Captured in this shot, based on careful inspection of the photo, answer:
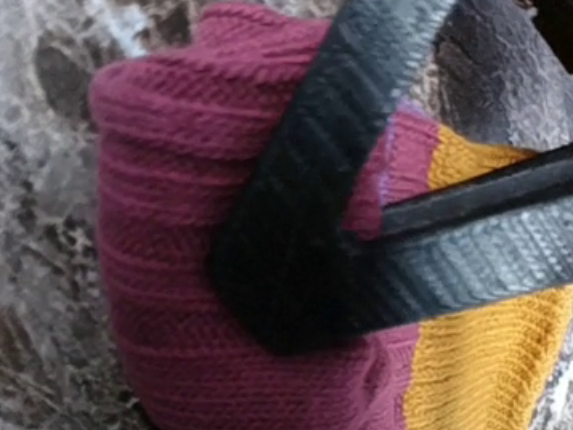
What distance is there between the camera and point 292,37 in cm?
6.4

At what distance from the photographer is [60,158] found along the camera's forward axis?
3.01 inches

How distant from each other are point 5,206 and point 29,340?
21mm

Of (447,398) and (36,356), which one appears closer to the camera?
(36,356)

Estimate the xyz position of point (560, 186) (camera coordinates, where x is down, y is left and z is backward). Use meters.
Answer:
(-0.003, -0.029, -0.054)

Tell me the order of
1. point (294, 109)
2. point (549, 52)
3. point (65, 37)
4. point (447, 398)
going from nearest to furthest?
point (294, 109) → point (65, 37) → point (447, 398) → point (549, 52)

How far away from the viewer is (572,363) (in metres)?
0.149

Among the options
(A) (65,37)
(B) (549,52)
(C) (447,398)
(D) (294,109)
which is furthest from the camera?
(B) (549,52)

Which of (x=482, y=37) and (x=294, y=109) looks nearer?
(x=294, y=109)

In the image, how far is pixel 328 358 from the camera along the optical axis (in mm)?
65

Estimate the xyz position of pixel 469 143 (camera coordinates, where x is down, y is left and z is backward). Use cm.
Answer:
(-1.5, -3.8, -10.9)

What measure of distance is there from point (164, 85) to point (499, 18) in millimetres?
93

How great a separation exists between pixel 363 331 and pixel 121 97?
0.039m

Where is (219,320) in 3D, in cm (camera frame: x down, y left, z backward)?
(1.2, 0.8, -6.3)

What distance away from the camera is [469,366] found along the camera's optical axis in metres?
0.112

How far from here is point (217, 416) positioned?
6.4 cm

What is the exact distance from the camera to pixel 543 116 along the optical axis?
0.129 metres

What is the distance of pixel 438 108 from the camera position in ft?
0.364

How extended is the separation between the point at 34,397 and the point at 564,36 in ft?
0.334

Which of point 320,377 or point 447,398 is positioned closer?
point 320,377

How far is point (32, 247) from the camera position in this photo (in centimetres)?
7.5

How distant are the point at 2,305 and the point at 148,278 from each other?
0.094 feet
